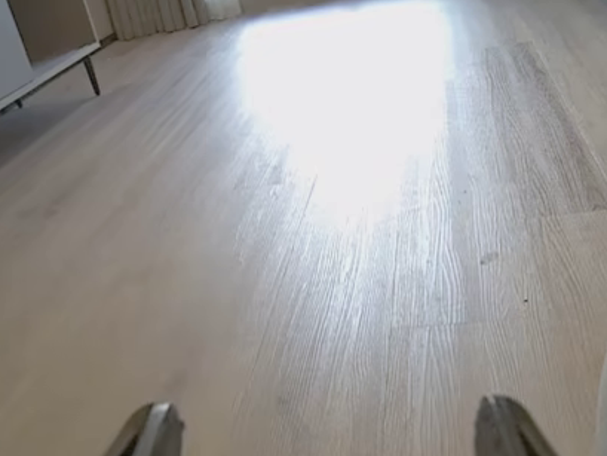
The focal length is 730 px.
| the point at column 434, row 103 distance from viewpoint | 1786 mm. |
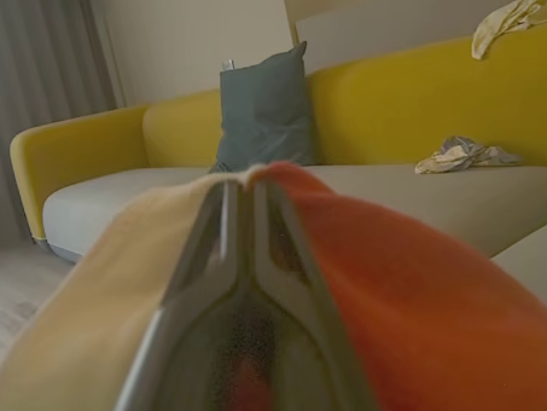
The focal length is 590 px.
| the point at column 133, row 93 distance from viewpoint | 3653 mm. |
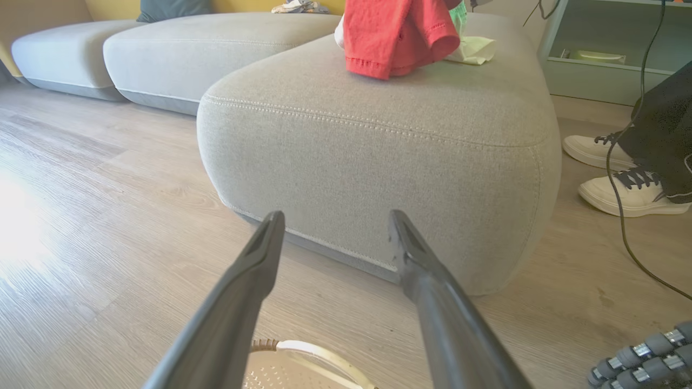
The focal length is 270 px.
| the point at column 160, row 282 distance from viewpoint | 539 mm. |
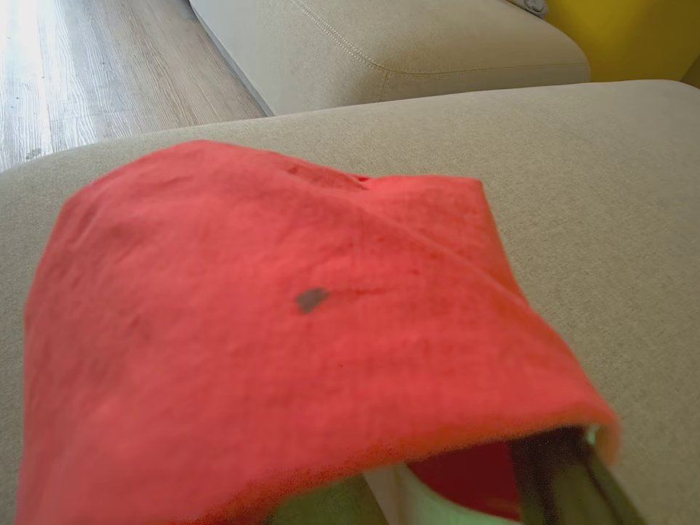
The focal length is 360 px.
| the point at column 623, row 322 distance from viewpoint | 204 mm. |
